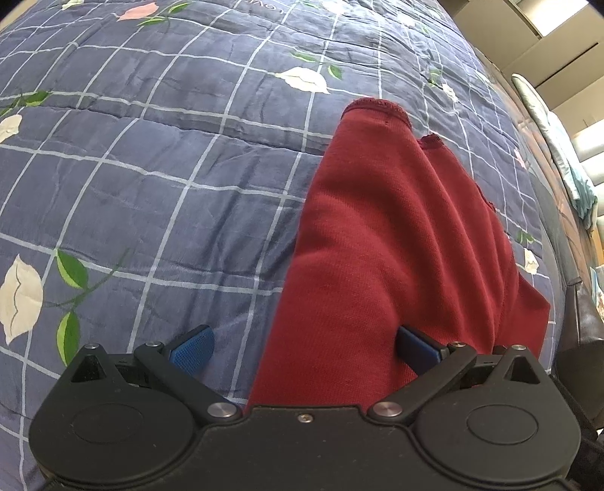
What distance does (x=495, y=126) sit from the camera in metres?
0.372

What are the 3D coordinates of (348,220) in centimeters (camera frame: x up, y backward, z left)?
(2.2, -14.7, -2.3)

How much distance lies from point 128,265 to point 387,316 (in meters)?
0.145

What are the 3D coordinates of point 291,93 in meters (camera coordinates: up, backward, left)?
(0.150, -0.221, 0.013)

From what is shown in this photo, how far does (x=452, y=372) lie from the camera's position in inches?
3.01

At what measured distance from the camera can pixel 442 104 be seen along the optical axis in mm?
309

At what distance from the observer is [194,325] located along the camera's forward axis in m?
0.151

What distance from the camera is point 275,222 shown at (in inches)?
7.32

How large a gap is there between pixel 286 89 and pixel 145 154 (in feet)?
0.448

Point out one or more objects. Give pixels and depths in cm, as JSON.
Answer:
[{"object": "dark red knit garment", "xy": [382, 241], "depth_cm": 14.6}, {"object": "blue checked quilt", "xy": [151, 170], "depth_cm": 16.1}]

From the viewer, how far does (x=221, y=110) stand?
193 millimetres

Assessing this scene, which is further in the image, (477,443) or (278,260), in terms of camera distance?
(278,260)

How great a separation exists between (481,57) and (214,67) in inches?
42.61

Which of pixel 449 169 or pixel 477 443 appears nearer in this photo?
pixel 477 443

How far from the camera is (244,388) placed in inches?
6.06

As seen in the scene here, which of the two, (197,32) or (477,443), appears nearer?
(477,443)

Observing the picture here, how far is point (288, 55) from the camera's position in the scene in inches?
9.44

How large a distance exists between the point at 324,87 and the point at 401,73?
13.7 centimetres
